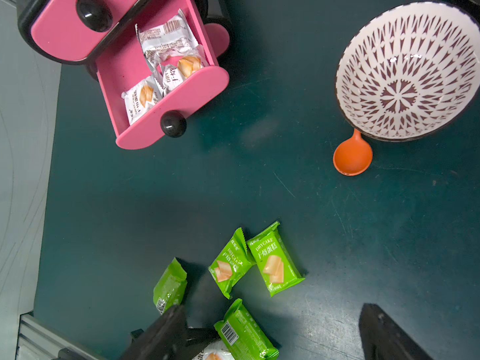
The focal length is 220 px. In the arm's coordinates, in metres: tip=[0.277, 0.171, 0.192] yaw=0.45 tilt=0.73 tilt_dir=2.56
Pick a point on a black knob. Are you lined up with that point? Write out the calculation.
Black knob: at (88, 15)
Spot straight below the gripper: (334, 263)
Gap right in the image ≈ -0.213 m
Gap up in the image ≈ 0.240 m
Image right, in the arm's axes = (cos(yaw), sin(yaw)) = (cos(0.45), sin(0.45)) = (0.900, 0.435)
Image up, in the arm's axes = (-sin(yaw), cos(yaw)) = (-0.435, 0.900)
Move = gap right × image right + gap up × image up = -0.213 × (0.900, 0.435) + 0.240 × (-0.435, 0.900) = (-0.296, 0.123) m
New position = tip + move = (0.277, 0.171) + (-0.296, 0.123) = (-0.019, 0.294) m
Distance to move = √((-0.296)² + 0.123²) = 0.321 m
Lined up (within 0.02 m)? 0.321 ≥ 0.02, so no
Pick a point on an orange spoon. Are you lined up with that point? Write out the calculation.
Orange spoon: at (353, 153)
Spot straight below the gripper: (334, 263)
Gap right in the image ≈ 0.026 m
Gap up in the image ≈ 0.118 m
Image right, in the arm's axes = (cos(yaw), sin(yaw)) = (cos(0.45), sin(0.45)) = (0.900, 0.435)
Image up, in the arm's axes = (-sin(yaw), cos(yaw)) = (-0.435, 0.900)
Move = gap right × image right + gap up × image up = 0.026 × (0.900, 0.435) + 0.118 × (-0.435, 0.900) = (-0.028, 0.118) m
New position = tip + move = (0.277, 0.171) + (-0.028, 0.118) = (0.249, 0.289) m
Distance to move = √((-0.028)² + 0.118²) = 0.121 m
Lined up (within 0.02 m)? 0.121 ≥ 0.02, so no
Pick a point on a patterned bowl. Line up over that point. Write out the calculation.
Patterned bowl: at (412, 64)
Spot straight below the gripper: (334, 263)
Gap right in the image ≈ 0.088 m
Gap up in the image ≈ 0.192 m
Image right, in the arm's axes = (cos(yaw), sin(yaw)) = (cos(0.45), sin(0.45)) = (0.900, 0.435)
Image up, in the arm's axes = (-sin(yaw), cos(yaw)) = (-0.435, 0.900)
Move = gap right × image right + gap up × image up = 0.088 × (0.900, 0.435) + 0.192 × (-0.435, 0.900) = (-0.004, 0.211) m
New position = tip + move = (0.277, 0.171) + (-0.004, 0.211) = (0.273, 0.382) m
Distance to move = √((-0.004)² + 0.211²) = 0.211 m
Lined up before the move (within 0.02 m)? 0.211 ≥ 0.02, so no
